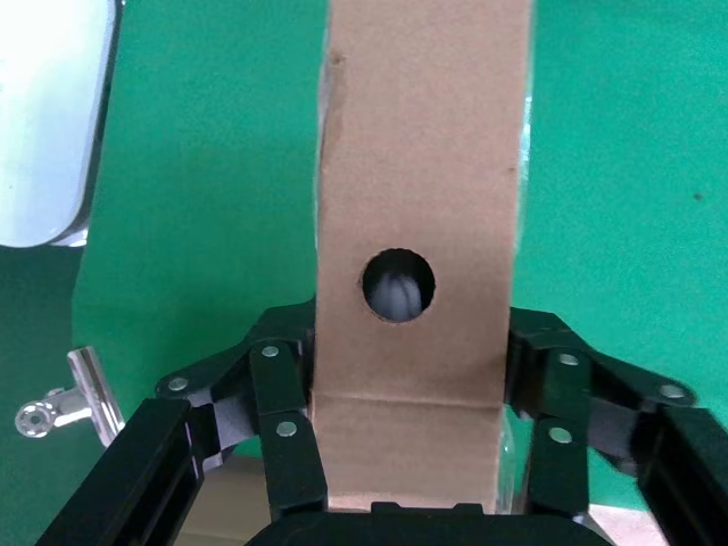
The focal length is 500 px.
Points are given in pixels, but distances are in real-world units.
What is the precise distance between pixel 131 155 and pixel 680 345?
1.516 ft

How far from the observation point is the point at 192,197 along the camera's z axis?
0.396m

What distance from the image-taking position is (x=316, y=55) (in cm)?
38.5

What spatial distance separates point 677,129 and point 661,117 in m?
0.015

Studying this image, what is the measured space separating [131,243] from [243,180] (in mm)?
104

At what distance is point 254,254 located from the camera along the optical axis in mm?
396

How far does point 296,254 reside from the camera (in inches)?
15.55

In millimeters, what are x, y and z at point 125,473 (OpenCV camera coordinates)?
(-40, 34, 84)

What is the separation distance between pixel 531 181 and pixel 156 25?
0.319m

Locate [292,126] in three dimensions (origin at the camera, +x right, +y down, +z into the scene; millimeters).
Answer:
(-55, -114, 389)

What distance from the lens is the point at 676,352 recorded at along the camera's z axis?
1.267 feet

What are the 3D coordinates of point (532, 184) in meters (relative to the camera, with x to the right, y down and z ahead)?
(0.132, -0.069, 0.386)

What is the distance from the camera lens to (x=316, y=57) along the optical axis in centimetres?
38.5

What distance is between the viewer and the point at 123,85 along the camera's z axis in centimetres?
39.6

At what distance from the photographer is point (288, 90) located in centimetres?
38.8

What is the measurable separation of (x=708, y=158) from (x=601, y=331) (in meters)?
0.158

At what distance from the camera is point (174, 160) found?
15.58 inches

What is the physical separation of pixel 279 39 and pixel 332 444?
34.6 centimetres
